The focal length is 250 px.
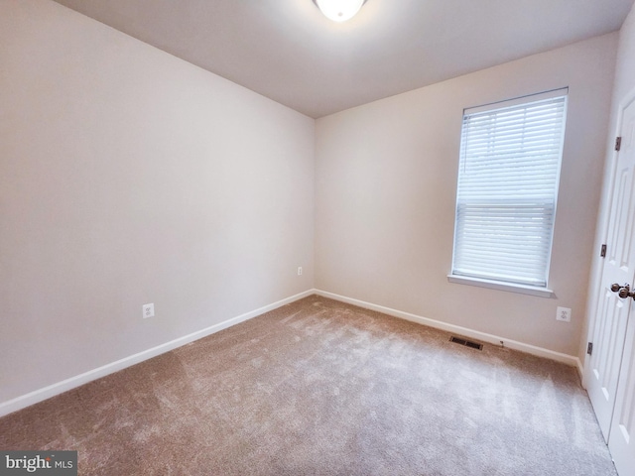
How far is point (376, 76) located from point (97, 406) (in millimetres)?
3401

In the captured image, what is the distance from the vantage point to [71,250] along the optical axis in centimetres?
170

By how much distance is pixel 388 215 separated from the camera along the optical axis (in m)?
2.95

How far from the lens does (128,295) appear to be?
197 centimetres

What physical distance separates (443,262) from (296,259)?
184 centimetres

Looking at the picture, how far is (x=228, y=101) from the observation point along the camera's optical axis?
8.22ft

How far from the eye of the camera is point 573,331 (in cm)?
202

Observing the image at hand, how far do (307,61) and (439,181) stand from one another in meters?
1.71

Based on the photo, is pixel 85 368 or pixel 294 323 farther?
pixel 294 323

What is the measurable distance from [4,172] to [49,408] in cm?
148

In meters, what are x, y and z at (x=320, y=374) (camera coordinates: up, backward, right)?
(-1.07, -1.93, 0.03)

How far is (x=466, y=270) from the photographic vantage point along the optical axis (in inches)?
99.4

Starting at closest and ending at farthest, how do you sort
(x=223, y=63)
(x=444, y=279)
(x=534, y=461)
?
1. (x=534, y=461)
2. (x=223, y=63)
3. (x=444, y=279)

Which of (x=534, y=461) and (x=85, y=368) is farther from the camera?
(x=85, y=368)

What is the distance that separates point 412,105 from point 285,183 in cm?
170

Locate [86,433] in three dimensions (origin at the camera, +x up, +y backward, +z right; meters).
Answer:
(-1.10, -1.38, -1.29)

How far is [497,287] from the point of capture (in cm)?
230

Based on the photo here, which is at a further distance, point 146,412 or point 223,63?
point 223,63

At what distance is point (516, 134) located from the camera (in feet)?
7.17

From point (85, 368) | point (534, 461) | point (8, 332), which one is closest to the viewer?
point (534, 461)

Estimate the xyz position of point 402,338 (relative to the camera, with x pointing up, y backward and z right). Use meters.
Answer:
(-1.01, -2.48, 0.85)

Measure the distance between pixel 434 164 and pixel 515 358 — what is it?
193cm

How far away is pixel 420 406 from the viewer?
1620 mm
